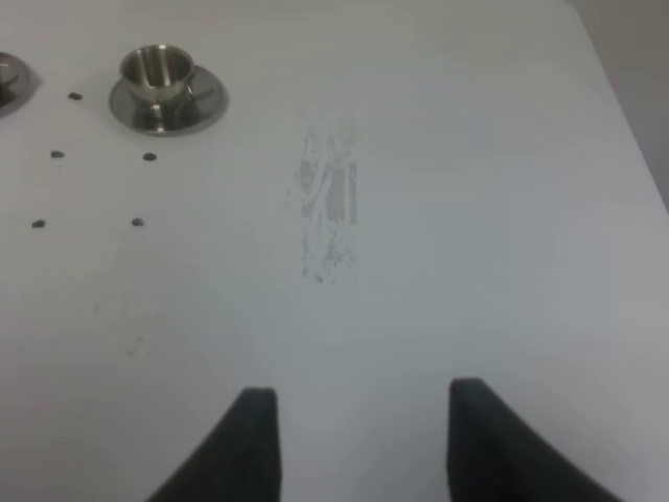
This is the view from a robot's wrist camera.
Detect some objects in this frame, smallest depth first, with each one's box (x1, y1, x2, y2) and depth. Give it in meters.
1. metal cup: [120, 45, 195, 116], 0.537 m
2. metal saucer: [110, 67, 229, 137], 0.543 m

